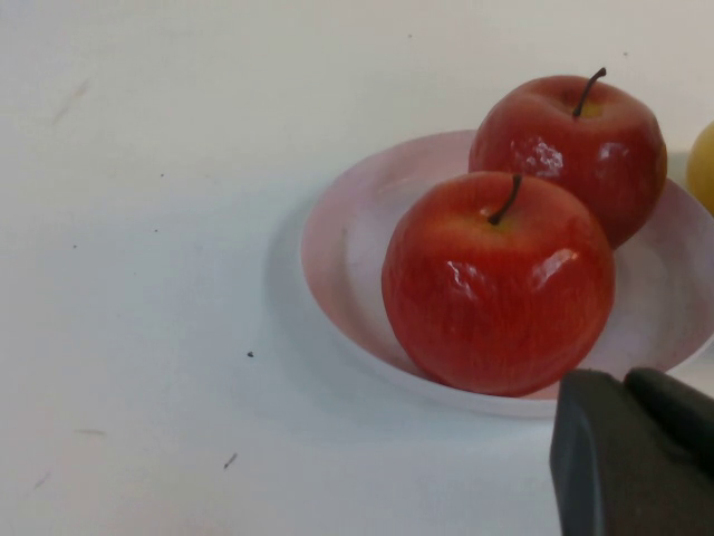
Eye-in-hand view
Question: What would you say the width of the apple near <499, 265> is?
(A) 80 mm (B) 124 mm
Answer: A

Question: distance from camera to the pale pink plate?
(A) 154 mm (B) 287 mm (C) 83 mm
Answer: B

